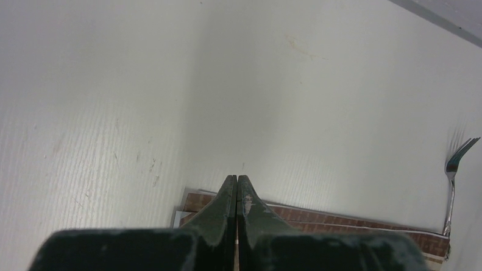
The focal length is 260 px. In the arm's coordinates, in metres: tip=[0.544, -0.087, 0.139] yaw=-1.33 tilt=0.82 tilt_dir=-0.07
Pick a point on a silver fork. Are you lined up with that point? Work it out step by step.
Silver fork: at (453, 162)
Spot straight below the gripper: (201, 152)
Error right in the image ≈ 0.365 m
Error up in the image ≈ -0.033 m
Image right, in the arm's axes = (cos(yaw), sin(yaw)) = (cos(-1.33), sin(-1.33)) = (0.238, -0.971)
Image up, in the arm's axes = (-sin(yaw), cos(yaw)) = (0.971, 0.238)
Move = error right · image right + error up · image up = 0.365 · (0.238, -0.971) + (-0.033) · (0.971, 0.238) = (0.055, -0.362) m
Target = tip + move = (0.544, -0.087) + (0.055, -0.362) = (0.599, -0.449) m
Length of the move = √(0.055² + (-0.362)²) = 0.366 m
Lined up (within 0.02 m)? 0.366 ≥ 0.02, so no
